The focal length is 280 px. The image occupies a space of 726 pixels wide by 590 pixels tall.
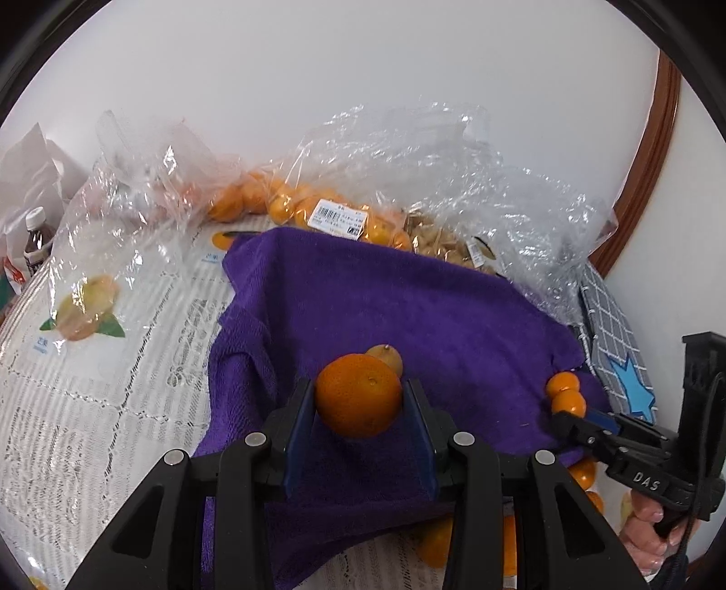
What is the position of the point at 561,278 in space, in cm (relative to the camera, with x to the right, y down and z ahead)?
(27.3, -4.8, 30.5)

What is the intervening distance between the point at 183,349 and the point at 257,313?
0.202 feet

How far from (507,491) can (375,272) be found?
0.21m

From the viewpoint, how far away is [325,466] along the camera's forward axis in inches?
5.00

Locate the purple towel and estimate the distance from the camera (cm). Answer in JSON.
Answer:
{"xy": [409, 309], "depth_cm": 24.8}

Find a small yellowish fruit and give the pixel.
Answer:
(386, 356)

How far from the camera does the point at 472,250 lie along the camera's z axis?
31.2cm

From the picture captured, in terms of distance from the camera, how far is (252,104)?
10.58 inches

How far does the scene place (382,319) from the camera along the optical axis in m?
0.23

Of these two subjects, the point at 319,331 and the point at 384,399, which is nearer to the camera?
the point at 384,399

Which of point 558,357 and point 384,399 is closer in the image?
point 384,399

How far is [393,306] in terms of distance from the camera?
24.3cm

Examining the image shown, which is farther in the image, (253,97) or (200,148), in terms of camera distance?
(253,97)

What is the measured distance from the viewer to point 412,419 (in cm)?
9.6

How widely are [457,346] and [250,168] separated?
318 millimetres

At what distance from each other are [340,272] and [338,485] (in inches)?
6.53

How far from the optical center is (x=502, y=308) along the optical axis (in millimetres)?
290

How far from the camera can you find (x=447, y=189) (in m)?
0.32

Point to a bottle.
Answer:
(34, 236)

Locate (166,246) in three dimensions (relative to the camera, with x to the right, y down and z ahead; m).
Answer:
(-0.159, -0.056, 0.185)
